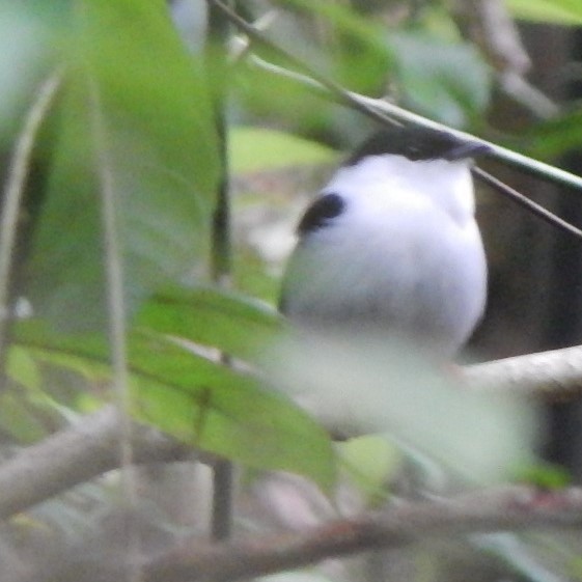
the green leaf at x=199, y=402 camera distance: 39 cm
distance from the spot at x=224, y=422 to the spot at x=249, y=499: 7 cm
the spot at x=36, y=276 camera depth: 36 cm
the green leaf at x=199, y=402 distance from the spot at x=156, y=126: 8 cm
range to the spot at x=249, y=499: 46 cm
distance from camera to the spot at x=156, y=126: 34 cm
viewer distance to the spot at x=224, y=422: 39 cm
